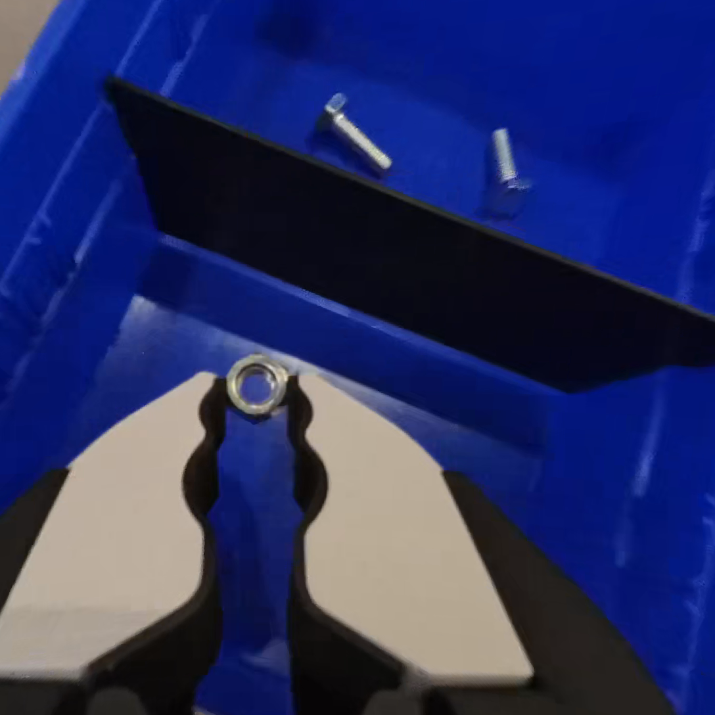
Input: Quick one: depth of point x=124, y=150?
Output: 0.17 metres
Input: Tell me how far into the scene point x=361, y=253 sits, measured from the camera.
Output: 0.19 metres
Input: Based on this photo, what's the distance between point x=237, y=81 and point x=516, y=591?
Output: 0.24 metres
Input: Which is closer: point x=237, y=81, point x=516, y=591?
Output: point x=516, y=591
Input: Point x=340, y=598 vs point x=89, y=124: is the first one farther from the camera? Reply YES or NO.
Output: NO
